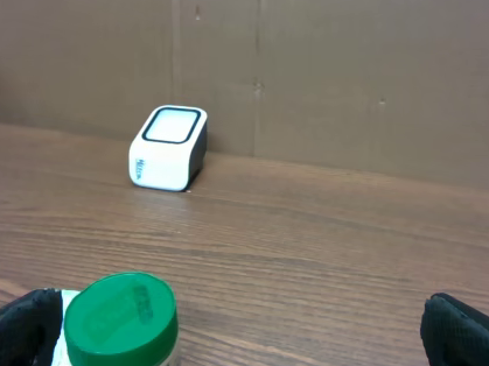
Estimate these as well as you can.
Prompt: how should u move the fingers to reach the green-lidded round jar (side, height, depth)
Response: Left by 7.3 cm, down by 9.9 cm, forward by 9.6 cm

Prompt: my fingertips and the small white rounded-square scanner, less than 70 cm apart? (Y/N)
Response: Y

